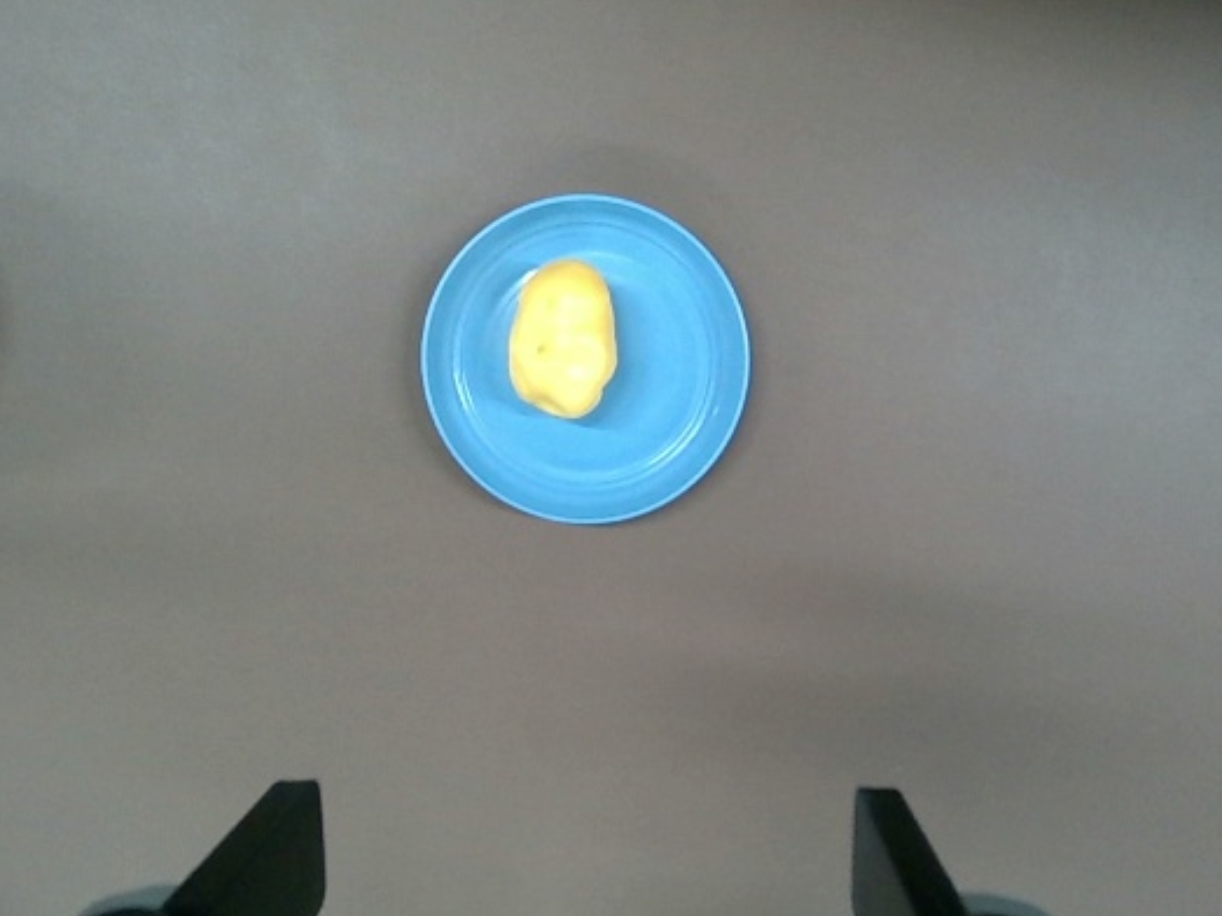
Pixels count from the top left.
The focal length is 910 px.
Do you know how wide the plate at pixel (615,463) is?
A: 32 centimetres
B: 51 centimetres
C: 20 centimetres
C
